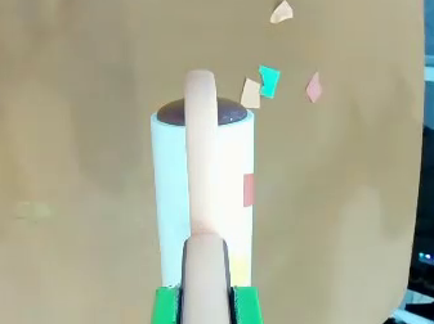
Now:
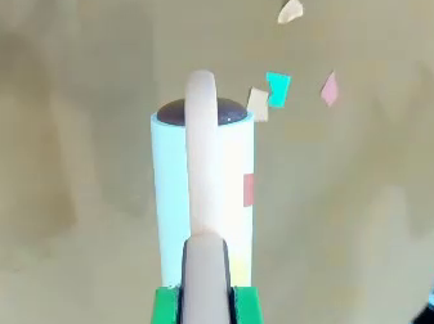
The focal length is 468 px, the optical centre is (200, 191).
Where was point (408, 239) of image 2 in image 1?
[383, 239]
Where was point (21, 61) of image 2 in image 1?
[51, 33]
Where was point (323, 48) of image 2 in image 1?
[309, 50]
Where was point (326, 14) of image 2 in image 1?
[312, 20]
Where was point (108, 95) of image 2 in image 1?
[123, 73]
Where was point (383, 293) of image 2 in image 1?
[359, 290]
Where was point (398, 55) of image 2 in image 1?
[375, 63]
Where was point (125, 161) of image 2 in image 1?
[134, 134]
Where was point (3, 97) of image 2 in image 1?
[33, 63]
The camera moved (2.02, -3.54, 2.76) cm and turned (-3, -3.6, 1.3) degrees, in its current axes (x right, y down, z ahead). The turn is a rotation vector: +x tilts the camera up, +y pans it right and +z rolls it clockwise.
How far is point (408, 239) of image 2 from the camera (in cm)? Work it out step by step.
In image 1: (383, 239)
Lens distortion: too large to triangulate
Depth by eye ≈ 59.5 cm
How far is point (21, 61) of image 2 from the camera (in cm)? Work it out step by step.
In image 1: (51, 33)
Lens distortion: too large to triangulate
Depth by eye ≈ 22.7 cm
